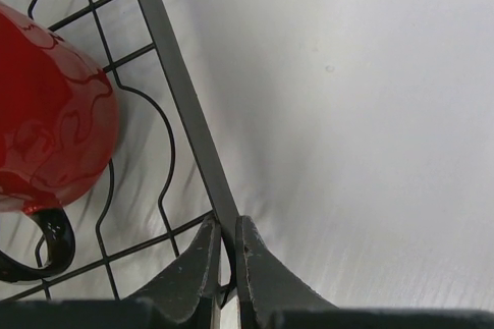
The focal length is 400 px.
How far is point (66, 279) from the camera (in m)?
0.217
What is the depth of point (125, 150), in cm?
21.9
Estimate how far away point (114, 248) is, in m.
0.214
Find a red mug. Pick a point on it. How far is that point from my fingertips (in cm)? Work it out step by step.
Where the fingertips would meet: at (231, 224), depth ≈ 14.9 cm
Red mug: at (18, 125), depth ≈ 13.2 cm
Forward = object depth − fingertip depth = 13.2 − 14.9 = -1.7 cm
Right of the fingertips ≈ -7.1 cm
Down from the fingertips ≈ -3.5 cm
Total distance = √(forward² + right² + down²) = √((-1.7)² + (-7.1)² + (-3.5)²) = 8.1 cm
